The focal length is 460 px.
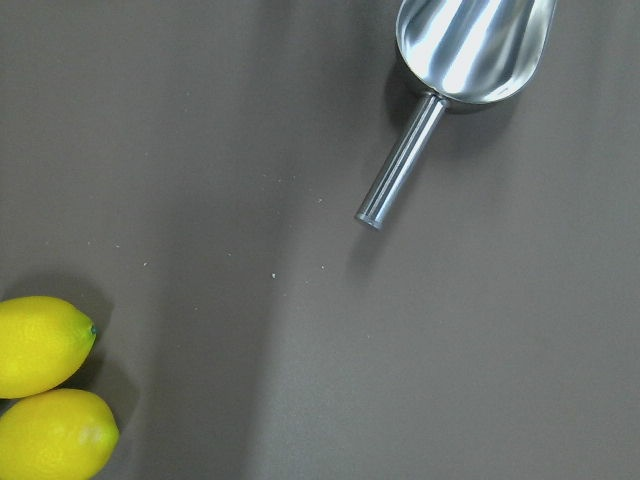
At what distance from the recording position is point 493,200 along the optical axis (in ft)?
1.118

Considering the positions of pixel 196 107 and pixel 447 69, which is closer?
pixel 447 69

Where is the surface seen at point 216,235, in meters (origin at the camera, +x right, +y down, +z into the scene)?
(-0.079, -0.002, 0.347)

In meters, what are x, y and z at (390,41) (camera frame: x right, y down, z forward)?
(0.051, -0.146, 0.342)

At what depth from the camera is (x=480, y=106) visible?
29.9 centimetres

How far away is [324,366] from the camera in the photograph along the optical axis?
347mm

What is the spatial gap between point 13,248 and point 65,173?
7.0 centimetres

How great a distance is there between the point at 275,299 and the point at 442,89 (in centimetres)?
18.9

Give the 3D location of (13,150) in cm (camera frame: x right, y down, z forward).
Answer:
(-23.4, -6.7, 35.1)

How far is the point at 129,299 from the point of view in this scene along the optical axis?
1.148ft

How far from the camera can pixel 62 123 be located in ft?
1.147

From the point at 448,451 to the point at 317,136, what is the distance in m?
0.255

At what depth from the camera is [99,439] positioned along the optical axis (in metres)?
0.309

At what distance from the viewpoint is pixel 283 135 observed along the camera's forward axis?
0.345 metres

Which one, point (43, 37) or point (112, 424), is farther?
point (43, 37)

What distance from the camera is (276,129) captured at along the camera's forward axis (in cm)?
34.5

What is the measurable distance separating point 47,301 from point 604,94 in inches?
16.69

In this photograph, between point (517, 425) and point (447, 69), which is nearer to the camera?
point (447, 69)

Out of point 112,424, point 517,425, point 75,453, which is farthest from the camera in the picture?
point 517,425

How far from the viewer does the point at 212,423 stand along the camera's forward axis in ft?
1.147

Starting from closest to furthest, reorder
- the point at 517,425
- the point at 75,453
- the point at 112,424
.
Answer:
the point at 75,453 → the point at 112,424 → the point at 517,425

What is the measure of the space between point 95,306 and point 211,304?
8.9 centimetres

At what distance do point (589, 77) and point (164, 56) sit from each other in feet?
1.032
